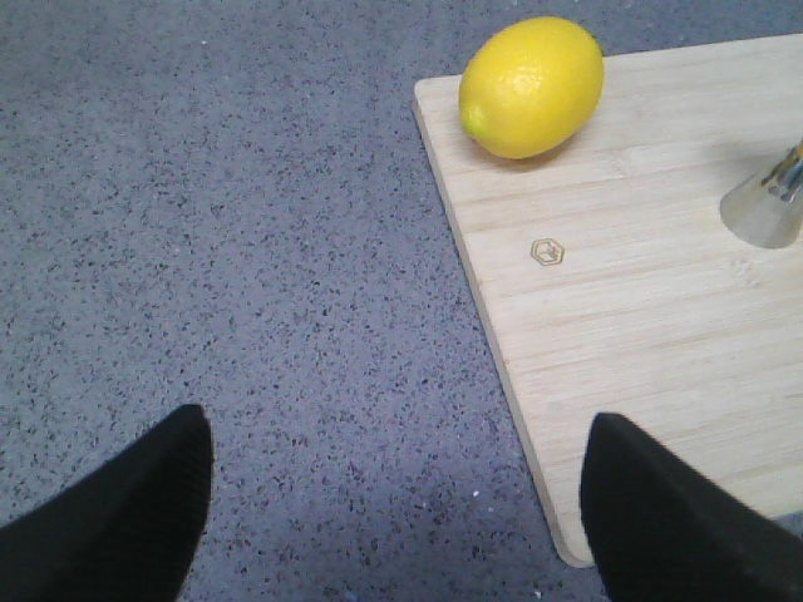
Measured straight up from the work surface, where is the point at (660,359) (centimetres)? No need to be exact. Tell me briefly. Its height is 2 centimeters.
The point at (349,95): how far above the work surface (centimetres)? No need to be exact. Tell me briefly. It's 0 centimeters up.
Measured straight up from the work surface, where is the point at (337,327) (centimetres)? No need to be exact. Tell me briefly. It's 0 centimeters up.
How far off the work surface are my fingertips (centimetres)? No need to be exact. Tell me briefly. The tips are 16 centimeters up.
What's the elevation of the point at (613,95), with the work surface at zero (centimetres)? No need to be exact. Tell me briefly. It's 2 centimeters up.
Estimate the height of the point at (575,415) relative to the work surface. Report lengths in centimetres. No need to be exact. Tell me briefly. Its height is 2 centimeters.
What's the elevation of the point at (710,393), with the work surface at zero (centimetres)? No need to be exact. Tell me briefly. Its height is 2 centimeters.
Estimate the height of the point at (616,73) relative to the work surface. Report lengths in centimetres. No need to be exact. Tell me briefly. It's 2 centimeters up.
